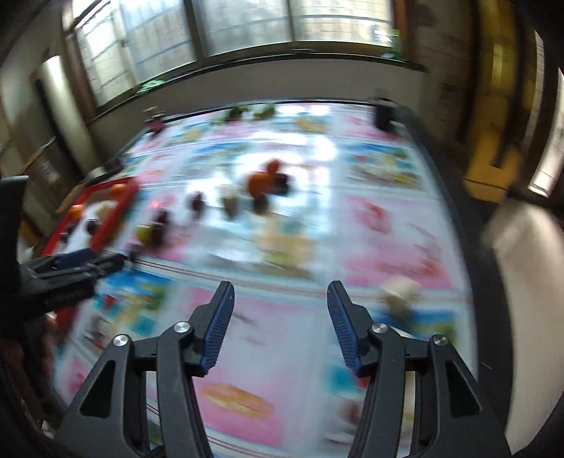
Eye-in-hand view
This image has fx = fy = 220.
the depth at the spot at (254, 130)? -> 42.6 cm
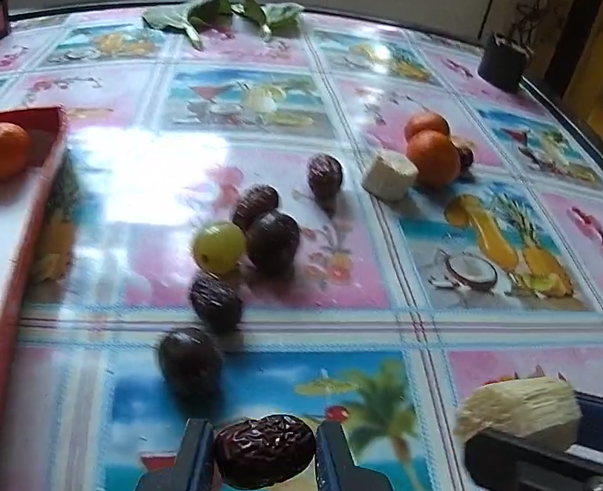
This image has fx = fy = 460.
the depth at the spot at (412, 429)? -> 16.9 cm
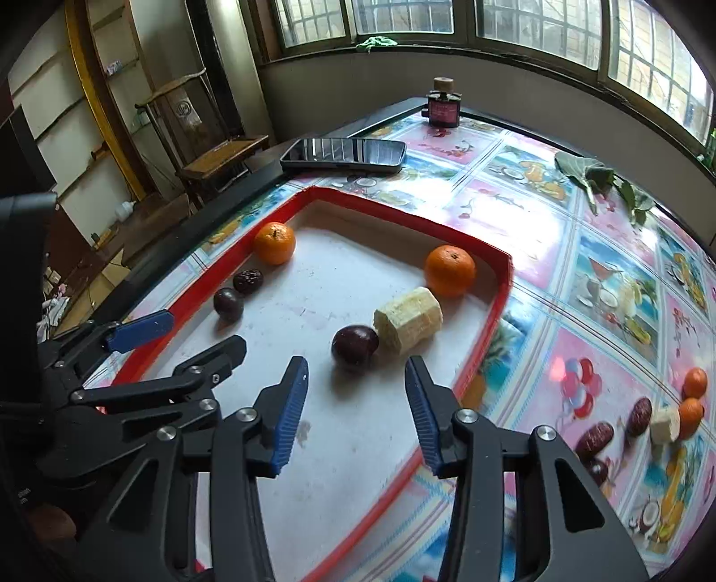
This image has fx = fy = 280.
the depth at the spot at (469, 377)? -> 13.3 cm
